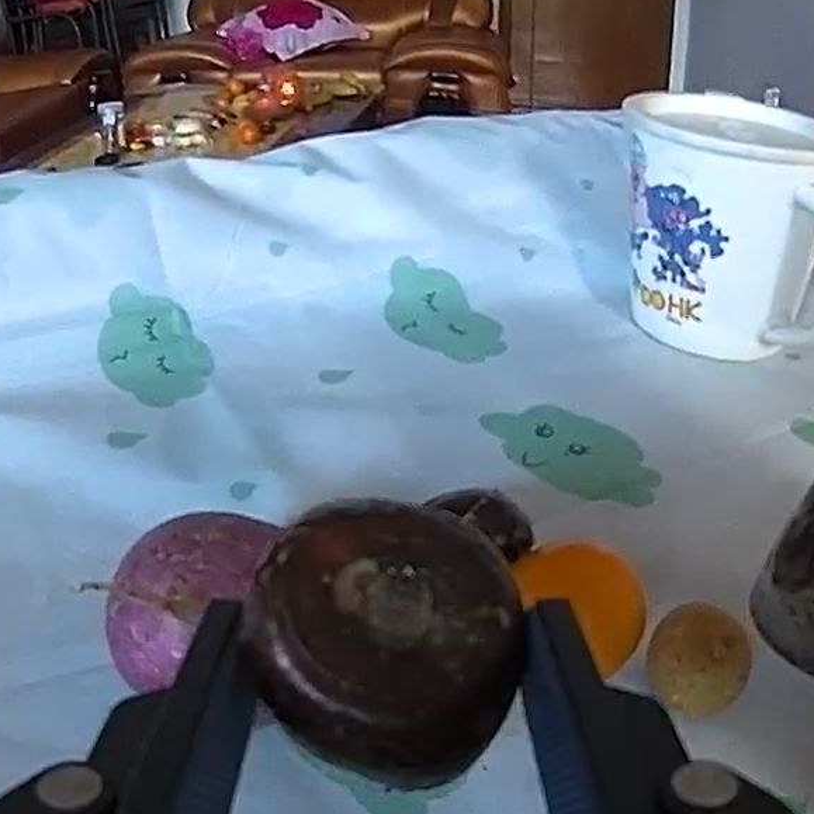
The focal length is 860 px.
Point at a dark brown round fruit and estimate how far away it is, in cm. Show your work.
Location: (384, 615)
Edges: (253, 583), (516, 688)
Size in the image = sqrt((516 - 253)^2 + (688 - 583)^2) = 283 px
Real size ≈ 3.7 cm
Depth = focal length * real size / size in the image = 860 * 3.7 / 283 = 11.2 cm
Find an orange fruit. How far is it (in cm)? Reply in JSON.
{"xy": [603, 589], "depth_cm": 18.8}
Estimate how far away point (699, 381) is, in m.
0.327
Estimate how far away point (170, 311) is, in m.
0.349
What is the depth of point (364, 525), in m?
0.113
